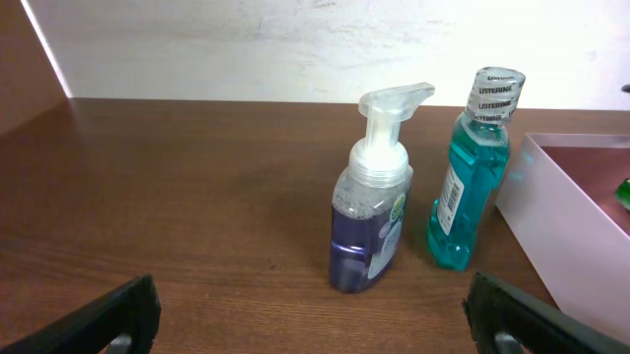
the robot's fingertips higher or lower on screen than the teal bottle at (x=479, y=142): Lower.
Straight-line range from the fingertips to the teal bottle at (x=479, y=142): 19.2 cm.
